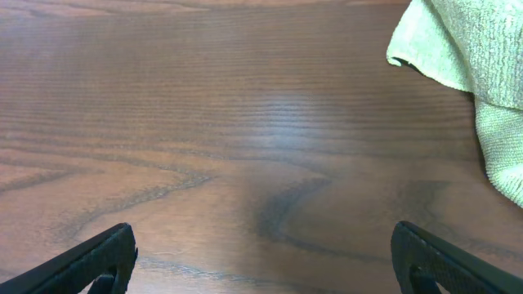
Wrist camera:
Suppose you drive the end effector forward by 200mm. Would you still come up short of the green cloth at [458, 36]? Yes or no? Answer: no
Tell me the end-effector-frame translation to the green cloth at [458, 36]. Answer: right 13.9cm / up 6.5cm / forward 12.9cm
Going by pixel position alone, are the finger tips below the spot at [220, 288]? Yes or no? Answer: no
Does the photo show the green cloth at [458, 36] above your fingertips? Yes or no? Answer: yes
